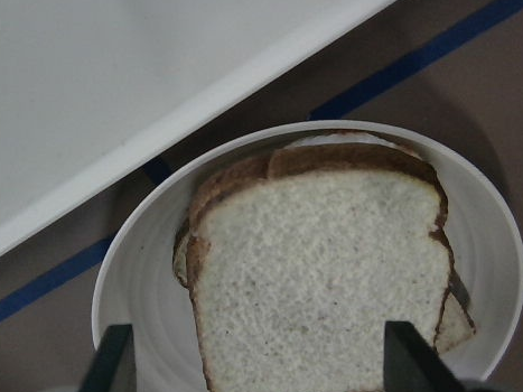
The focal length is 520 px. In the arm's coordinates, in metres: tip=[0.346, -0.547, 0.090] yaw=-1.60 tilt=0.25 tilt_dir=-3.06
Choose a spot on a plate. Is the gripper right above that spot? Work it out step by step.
Plate: pixel (138, 290)
Going straight down, the gripper lands at: (246, 270)
Error right in the picture ≈ -0.048 m
Error up in the picture ≈ -0.031 m
Picture right, in the arm's axes = (cos(yaw), sin(yaw)) = (cos(-1.60), sin(-1.60)) = (-0.029, -1.000)
Picture up, in the arm's axes = (-sin(yaw), cos(yaw)) = (1.000, -0.029)
Move = error right × picture right + error up × picture up = -0.048 × (-0.029, -1.000) + (-0.031) × (1.000, -0.029) = (-0.030, 0.049) m
Target = tip + move = (0.346, -0.547) + (-0.030, 0.049) = (0.316, -0.498) m
Distance to move = √((-0.030)² + 0.049²) = 0.057 m
Lined up (within 0.02 m)? 0.057 ≥ 0.02, so no
